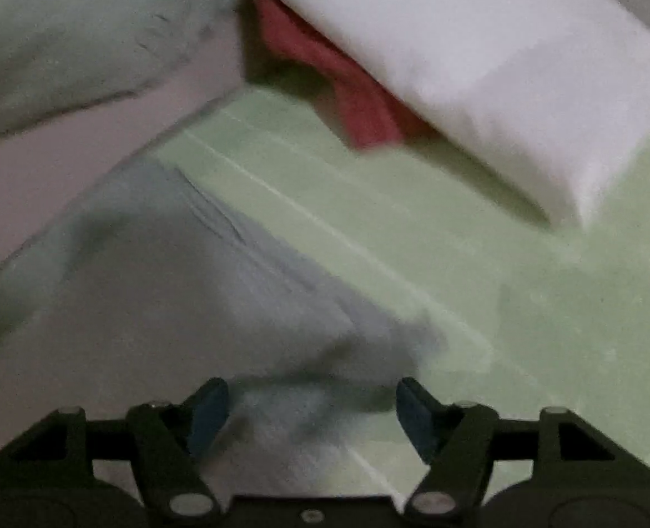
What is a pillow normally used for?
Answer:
It is normally used to support the head while resting or sleeping.
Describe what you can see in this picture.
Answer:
A black two-fingered gripper is held over a pale green surface with a crumpled grey cloth, a piece of red fabric and a white pillow-like object on it.
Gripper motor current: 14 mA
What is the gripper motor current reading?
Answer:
The gripper motor current is 14 mA.
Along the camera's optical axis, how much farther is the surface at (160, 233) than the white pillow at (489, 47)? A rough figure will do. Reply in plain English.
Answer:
40 mm behind.
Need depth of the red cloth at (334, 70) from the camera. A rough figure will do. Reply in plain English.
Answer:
Depth: 276 mm.
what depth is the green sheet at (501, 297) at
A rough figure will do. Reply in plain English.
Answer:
Close to 187 mm.
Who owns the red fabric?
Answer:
Can't tell from the photo.
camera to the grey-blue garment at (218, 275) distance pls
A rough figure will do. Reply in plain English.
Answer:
225 mm or so.
